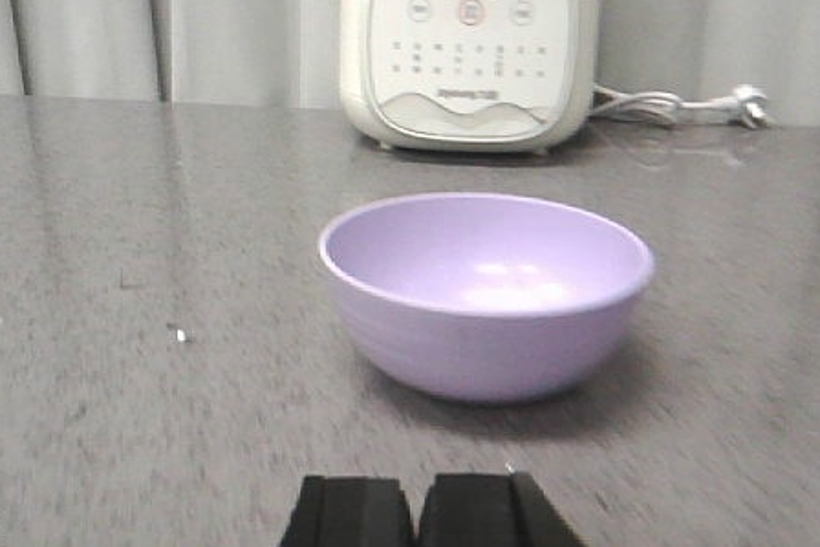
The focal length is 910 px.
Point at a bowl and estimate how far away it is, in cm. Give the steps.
Location: (478, 333)
Endpoints: (334, 297), (639, 297)
Size in pixels = 639 − 334 = 305 px
Actual size ≈ 11.5 cm
Depth = focal length × actual size / size in pixels = 910 × 11.5 / 305 = 34.3 cm
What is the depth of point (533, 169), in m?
0.686
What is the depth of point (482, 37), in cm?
65.1
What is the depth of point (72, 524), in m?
0.298
